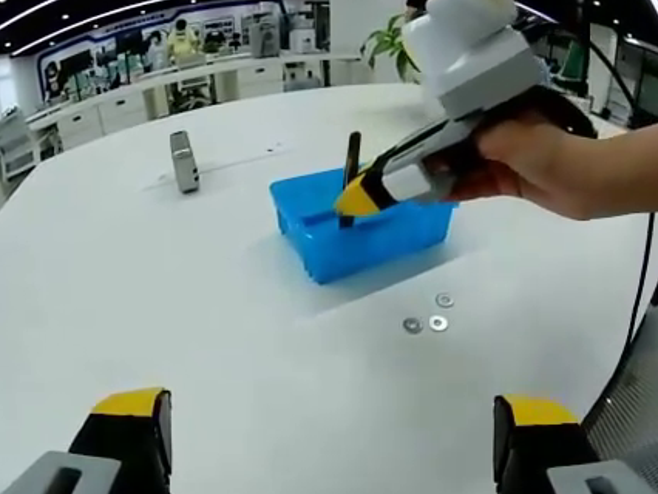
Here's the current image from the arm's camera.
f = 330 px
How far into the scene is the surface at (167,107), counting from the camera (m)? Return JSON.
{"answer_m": 3.677}
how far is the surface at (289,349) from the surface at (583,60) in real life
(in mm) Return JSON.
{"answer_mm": 1980}
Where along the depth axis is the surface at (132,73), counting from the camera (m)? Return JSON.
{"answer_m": 3.451}
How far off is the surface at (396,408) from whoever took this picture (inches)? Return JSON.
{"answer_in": 7.7}
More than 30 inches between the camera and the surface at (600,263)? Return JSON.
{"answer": false}
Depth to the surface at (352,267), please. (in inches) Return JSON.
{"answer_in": 11.6}
